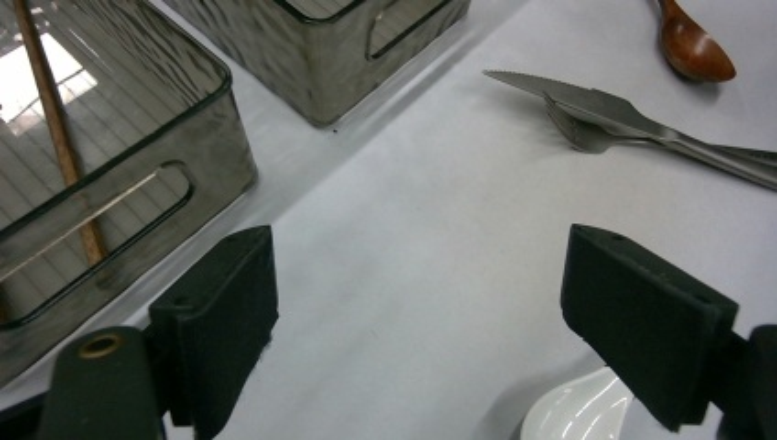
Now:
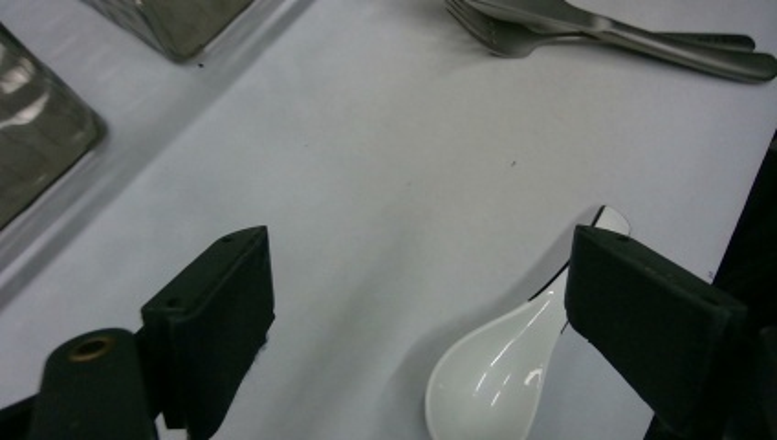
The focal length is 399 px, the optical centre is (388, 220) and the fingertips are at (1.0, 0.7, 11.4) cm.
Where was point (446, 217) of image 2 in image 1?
[532, 284]
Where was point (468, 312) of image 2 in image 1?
[549, 370]
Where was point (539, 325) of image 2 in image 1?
[613, 392]
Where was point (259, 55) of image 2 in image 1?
[382, 128]
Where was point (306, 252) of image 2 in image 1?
[414, 299]
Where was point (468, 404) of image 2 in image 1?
out of view
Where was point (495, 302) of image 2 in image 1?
[573, 364]
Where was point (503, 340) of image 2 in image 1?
[583, 398]
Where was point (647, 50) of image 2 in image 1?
[706, 159]
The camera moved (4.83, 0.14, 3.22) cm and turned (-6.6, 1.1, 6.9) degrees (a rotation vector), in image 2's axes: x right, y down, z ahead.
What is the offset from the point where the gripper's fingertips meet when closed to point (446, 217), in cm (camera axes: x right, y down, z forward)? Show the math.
In image 1: (532, 284)
Lens distortion: small
Without the rotation = (532, 284) rotated by (6.6, -1.1, -6.9) degrees = (526, 220)
Disparity in x = 526 - 446 = 80 px
Pixels from centre = 526 - 388 = 138 px
Depth = (focal length * move right - pixels from centre * move ahead) / disparity = (399 * 4.83 - 138 * 3.22) / 80 = (1927.17 - 444.36) / 80 = 1482.81 / 80 = 18.5 cm
Right of the camera = (x - centre x) * depth / focal length = (446 - 388) * 18.5 / 399 = 2.7 cm
Down from the camera = (y - centre y) * depth / focal length = (217 - 220) * 18.5 / 399 = -0.1 cm
From the fingertips = (right, down, depth) - fingertips = (2.7, -0.1, 18.5) - (1.0, 0.7, 11.4) = (1.7, -0.8, 7.1) cm
Between the fingers? no
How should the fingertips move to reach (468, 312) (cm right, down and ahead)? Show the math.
In image 1: (549, 370)
Lens distortion: small
Without the rotation = (549, 370) rotated by (6.6, -1.1, -6.9) degrees = (549, 300)
Disparity in x = 549 - 468 = 81 px
Pixels from centre = 549 - 388 = 161 px
Depth = (focal length * move right - pixels from centre * move ahead) / disparity = (399 * 4.83 - 161 * 3.22) / 81 = (1927.17 - 518.42) / 81 = 1408.75 / 81 = 17.4 cm
Right of the camera = (x - centre x) * depth / focal length = (468 - 388) * 17.4 / 399 = 3.5 cm
Down from the camera = (y - centre y) * depth / focal length = (312 - 220) * 17.4 / 399 = 4.0 cm
From the fingertips = (right, down, depth) - fingertips = (3.5, 4.0, 17.4) - (1.0, 0.7, 11.4) = (2.5, 3.3, 6.0) cm
Between the fingers? no
